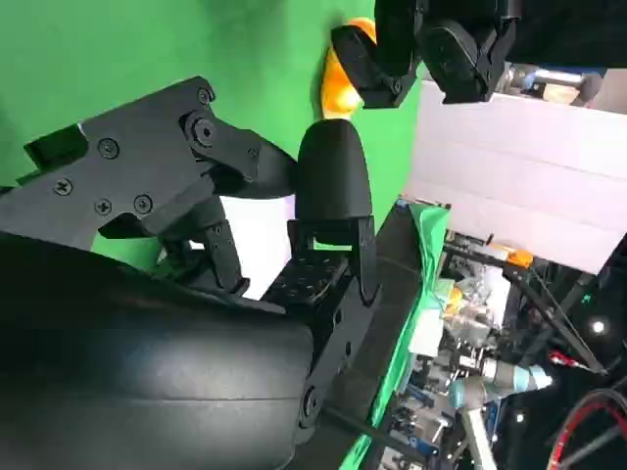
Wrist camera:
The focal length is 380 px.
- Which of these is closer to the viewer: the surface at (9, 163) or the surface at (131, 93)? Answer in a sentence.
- The nearer one is the surface at (9, 163).
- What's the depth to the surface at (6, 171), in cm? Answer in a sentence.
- It's 16 cm away.
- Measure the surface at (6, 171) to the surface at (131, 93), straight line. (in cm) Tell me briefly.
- Close to 7 cm.
